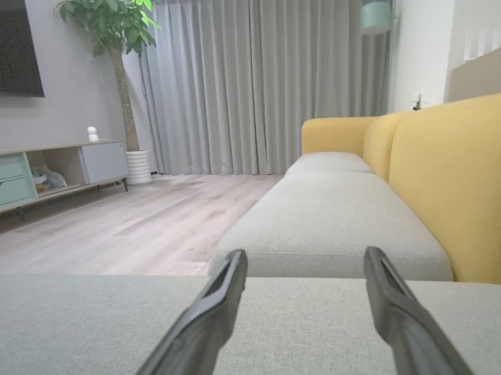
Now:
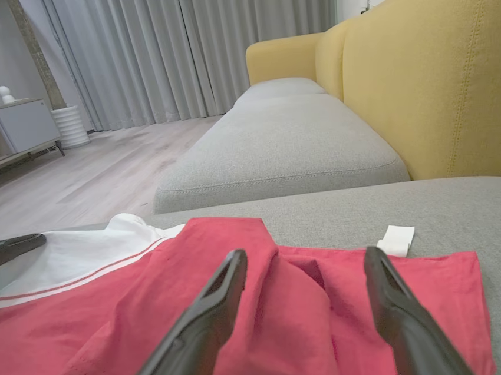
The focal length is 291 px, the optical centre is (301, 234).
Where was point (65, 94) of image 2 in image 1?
[141, 139]
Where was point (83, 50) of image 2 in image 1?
[164, 106]
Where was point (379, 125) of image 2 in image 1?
[423, 214]
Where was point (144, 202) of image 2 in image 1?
[191, 248]
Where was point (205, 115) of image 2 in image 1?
[256, 173]
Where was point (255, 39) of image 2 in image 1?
[312, 113]
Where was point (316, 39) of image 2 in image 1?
[367, 122]
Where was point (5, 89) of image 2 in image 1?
[93, 129]
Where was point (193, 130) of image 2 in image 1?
[243, 185]
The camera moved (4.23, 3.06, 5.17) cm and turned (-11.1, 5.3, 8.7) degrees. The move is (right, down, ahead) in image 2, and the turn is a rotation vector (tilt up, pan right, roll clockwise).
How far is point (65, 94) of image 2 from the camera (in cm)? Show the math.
Match in image 1: (141, 139)
Lens distortion: too large to triangulate
Depth ≈ 293.5 cm
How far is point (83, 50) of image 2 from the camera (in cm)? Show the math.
Match in image 1: (164, 106)
Lens distortion: too large to triangulate
Depth ≈ 295.8 cm
